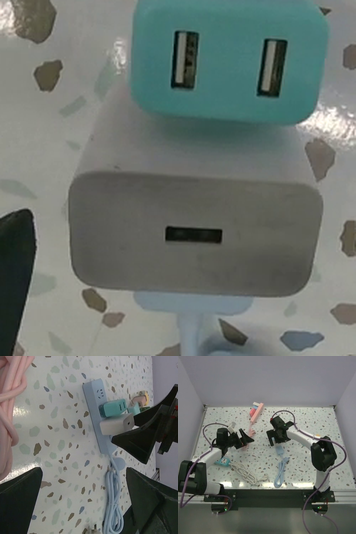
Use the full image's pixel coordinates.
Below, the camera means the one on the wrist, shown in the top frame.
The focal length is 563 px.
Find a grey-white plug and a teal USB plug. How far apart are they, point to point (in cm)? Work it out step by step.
Grey-white plug: pixel (195, 228), depth: about 12.0 cm
Teal USB plug: pixel (225, 57), depth: about 11.4 cm
Offset in the image plane: about 3.6 cm
Depth offset = 12.0 - 11.4 = 0.6 cm
Distance = sqrt(offset in the image plane^2 + depth offset^2) = sqrt(3.6^2 + 0.6^2) = 3.6 cm
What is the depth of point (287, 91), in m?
0.117
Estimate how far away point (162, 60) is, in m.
0.114
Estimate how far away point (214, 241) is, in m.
0.122
